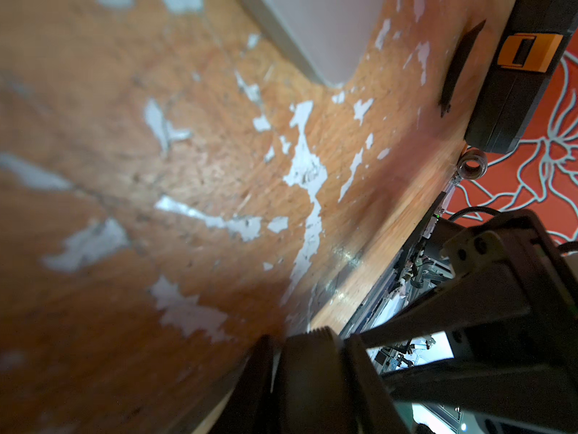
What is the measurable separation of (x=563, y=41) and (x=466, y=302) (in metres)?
0.373

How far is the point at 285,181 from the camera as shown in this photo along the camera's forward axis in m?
0.069

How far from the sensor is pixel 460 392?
9.2cm

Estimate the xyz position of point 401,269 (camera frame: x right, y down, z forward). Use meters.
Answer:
(0.156, 0.068, 0.328)

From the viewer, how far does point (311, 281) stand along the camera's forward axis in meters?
0.112

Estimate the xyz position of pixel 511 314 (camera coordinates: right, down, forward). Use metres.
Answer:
(0.092, 0.037, 0.095)

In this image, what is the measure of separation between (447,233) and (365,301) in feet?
0.641

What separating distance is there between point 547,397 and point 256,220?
0.120 meters

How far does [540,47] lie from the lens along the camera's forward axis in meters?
0.267

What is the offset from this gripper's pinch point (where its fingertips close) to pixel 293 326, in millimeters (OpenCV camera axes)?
(-4, 0, 19)

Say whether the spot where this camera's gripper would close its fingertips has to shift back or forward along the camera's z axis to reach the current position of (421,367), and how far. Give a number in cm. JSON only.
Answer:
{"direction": "forward", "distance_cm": 2.7}

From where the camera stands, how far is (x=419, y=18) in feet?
0.308

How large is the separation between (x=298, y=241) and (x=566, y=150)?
2.226 feet

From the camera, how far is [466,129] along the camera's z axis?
1.154 feet

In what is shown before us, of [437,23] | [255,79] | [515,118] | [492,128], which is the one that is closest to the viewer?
[255,79]

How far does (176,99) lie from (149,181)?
13 millimetres

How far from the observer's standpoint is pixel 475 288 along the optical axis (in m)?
0.101

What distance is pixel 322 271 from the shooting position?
0.383 feet

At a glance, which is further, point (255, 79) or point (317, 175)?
point (317, 175)

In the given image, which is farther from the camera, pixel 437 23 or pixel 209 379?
pixel 437 23

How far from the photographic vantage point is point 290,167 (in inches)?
2.70

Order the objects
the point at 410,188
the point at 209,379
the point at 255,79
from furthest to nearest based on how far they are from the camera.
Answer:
the point at 410,188
the point at 209,379
the point at 255,79

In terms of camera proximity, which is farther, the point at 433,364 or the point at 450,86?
the point at 450,86

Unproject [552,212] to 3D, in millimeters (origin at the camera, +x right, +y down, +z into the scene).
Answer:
(597, -8, 507)

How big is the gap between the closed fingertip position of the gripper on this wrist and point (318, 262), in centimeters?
3.2

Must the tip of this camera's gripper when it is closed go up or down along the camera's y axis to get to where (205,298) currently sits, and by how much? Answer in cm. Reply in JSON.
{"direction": "up", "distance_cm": 2.9}

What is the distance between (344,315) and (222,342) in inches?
5.11
